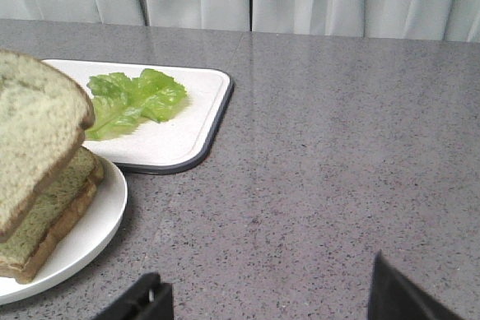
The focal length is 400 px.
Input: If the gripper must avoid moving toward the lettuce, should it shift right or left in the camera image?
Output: right
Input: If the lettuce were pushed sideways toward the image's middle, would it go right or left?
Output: right
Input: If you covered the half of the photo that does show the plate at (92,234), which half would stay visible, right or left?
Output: right
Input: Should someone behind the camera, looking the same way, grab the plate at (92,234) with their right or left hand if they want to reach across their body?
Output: right
